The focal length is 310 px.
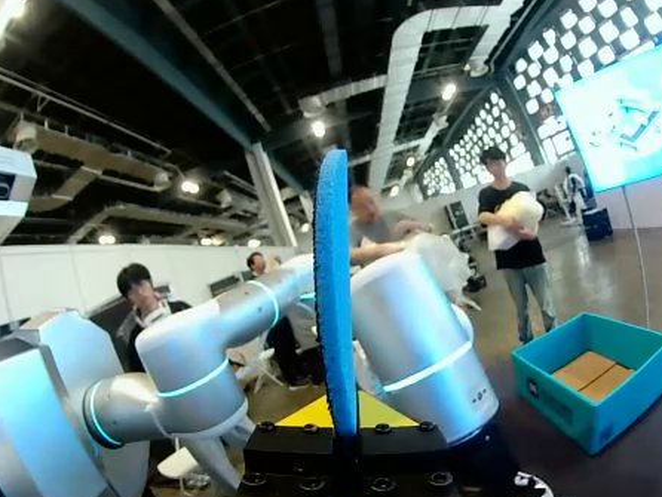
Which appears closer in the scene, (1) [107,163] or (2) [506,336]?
(2) [506,336]

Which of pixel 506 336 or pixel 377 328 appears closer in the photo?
pixel 377 328

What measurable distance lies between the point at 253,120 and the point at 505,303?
499.3cm

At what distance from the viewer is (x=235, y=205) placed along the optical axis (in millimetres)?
6723

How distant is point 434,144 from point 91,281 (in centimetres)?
734.5

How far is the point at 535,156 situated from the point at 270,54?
5843mm

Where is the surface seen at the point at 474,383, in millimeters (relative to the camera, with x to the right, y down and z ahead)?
(129, 120, 241)

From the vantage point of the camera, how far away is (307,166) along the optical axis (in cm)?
710.1

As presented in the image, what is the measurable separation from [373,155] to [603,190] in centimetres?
598.1

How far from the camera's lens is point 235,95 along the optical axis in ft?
14.429

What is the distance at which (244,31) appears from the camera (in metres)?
3.242

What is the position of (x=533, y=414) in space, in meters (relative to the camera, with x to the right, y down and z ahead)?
(0.518, 0.415, 0.592)

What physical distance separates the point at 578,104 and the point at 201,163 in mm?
5853

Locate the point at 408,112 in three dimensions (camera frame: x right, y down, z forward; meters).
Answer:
(1.692, -3.101, 6.408)

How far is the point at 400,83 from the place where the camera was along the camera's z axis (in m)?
4.979

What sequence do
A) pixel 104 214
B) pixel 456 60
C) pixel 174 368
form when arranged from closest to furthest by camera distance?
pixel 174 368, pixel 104 214, pixel 456 60

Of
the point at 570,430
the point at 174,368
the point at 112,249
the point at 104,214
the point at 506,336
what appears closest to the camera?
the point at 174,368

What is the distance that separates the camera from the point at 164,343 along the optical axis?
0.367 metres

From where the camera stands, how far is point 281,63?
13.598 ft

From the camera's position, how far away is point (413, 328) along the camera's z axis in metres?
0.259

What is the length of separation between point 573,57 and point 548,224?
446.9 cm

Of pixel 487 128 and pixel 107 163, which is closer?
pixel 107 163

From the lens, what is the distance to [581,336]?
70.1 cm
